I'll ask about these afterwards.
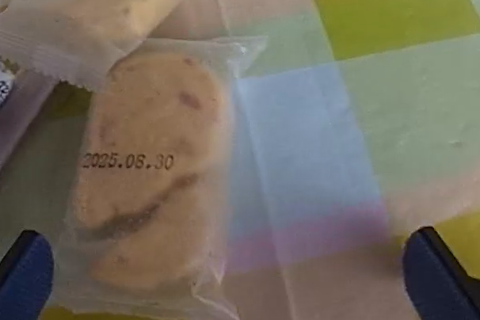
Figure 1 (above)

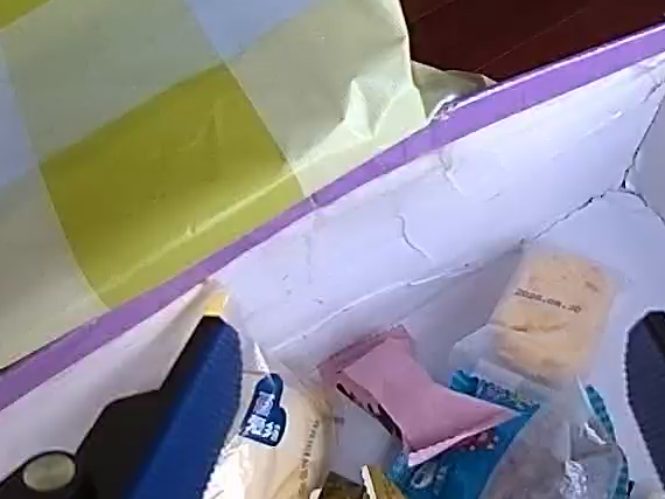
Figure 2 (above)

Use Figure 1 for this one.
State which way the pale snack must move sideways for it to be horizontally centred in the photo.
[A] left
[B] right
B
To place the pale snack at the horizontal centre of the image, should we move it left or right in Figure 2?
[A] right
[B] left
B
